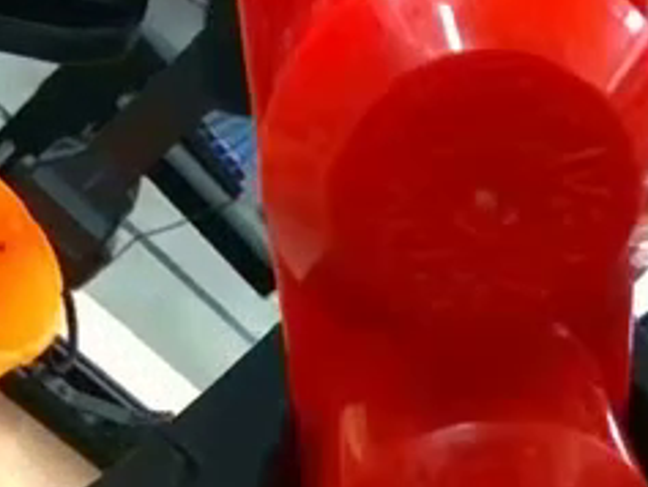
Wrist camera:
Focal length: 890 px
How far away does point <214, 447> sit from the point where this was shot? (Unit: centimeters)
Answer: 7.4 centimeters.
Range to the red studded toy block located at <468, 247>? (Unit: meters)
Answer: 0.063 meters.
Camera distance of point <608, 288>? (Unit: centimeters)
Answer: 6.5 centimeters.
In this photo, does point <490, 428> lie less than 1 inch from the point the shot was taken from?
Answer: No.
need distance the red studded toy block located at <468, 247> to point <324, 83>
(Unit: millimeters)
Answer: 15 millimeters.
